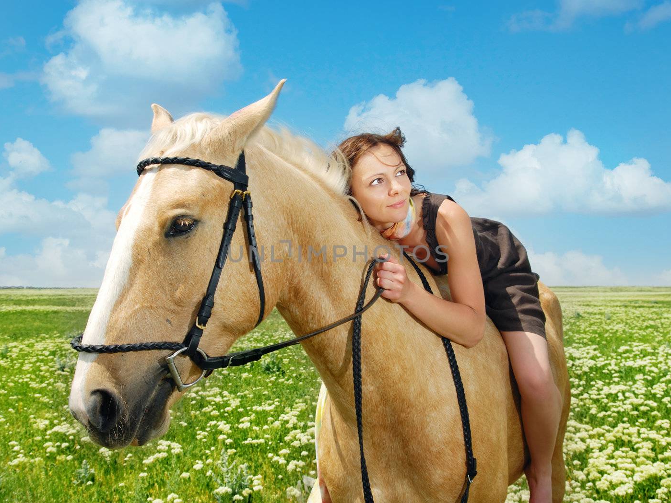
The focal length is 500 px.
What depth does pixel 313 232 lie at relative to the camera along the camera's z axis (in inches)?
103

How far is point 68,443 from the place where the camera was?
6.35 m

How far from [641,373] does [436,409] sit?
10360 mm

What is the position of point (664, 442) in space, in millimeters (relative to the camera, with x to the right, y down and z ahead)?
(4429, 2573, 6685)

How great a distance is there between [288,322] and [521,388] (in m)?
1.77

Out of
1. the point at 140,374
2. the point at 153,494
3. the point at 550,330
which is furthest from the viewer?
the point at 153,494

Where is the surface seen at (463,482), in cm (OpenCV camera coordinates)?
(73, 132, 283)

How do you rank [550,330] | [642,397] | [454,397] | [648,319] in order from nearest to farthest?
1. [454,397]
2. [550,330]
3. [642,397]
4. [648,319]

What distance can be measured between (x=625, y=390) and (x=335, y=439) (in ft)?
27.7

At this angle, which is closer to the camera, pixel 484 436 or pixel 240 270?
pixel 240 270

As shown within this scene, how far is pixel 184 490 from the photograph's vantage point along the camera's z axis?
5.36m

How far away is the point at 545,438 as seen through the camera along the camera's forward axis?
140 inches

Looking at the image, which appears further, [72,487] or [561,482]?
[72,487]

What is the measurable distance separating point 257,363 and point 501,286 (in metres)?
8.40

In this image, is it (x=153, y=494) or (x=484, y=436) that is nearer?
(x=484, y=436)

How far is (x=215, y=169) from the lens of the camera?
237cm

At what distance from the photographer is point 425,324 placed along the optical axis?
2.91 meters

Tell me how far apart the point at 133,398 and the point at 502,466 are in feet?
7.36

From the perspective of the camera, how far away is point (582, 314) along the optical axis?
83.8 feet

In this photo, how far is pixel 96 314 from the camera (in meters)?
2.15

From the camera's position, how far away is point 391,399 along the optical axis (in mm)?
2712

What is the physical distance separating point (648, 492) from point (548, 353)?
10.7ft

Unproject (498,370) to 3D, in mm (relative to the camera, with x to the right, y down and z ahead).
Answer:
(1094, 800, 3339)
